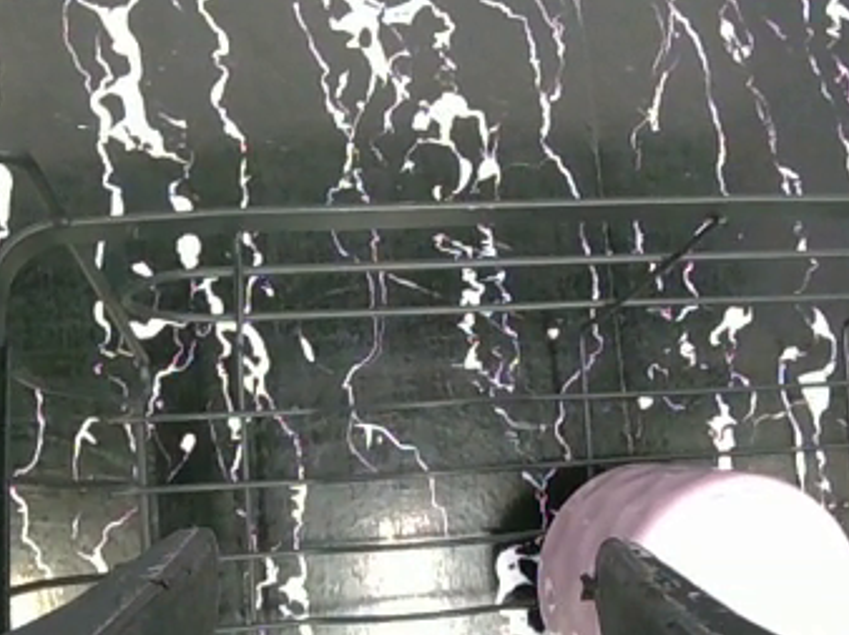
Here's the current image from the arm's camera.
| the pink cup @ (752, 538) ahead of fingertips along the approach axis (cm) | 9 |
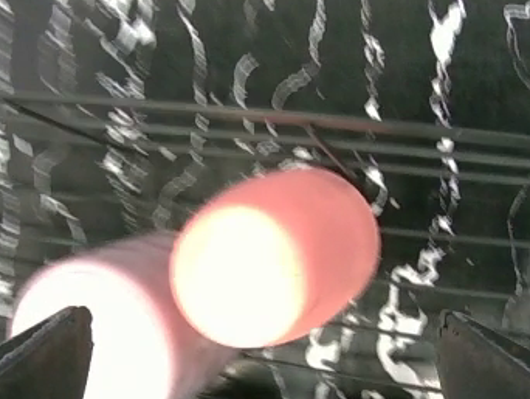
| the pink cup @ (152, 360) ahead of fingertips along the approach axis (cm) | 5 |
